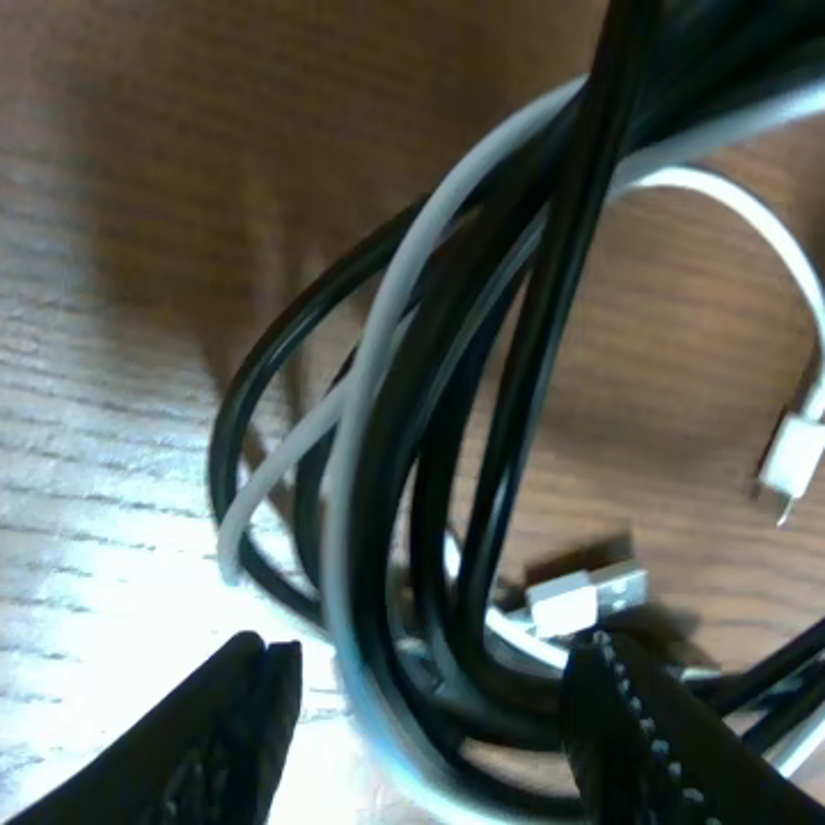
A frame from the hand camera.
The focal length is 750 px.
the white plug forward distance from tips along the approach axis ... 0.08m.
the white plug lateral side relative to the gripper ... Right.
